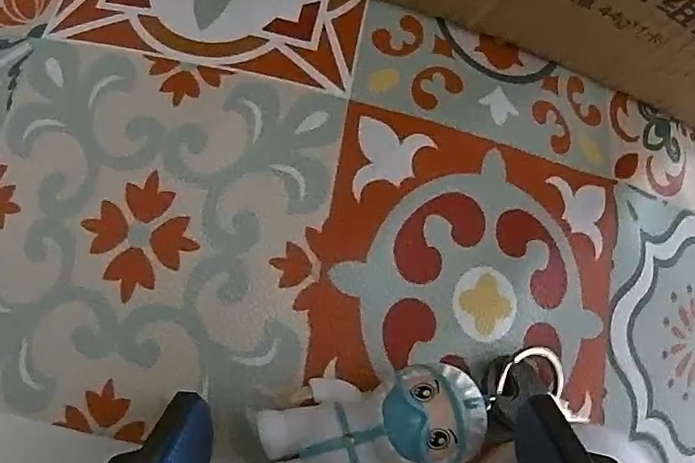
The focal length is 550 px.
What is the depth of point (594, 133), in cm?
17.4
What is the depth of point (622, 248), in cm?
16.7
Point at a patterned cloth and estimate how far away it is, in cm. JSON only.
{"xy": [42, 164], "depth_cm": 12.1}
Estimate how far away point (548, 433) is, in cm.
9.5
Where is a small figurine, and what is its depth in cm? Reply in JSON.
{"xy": [417, 428], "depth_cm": 10.9}
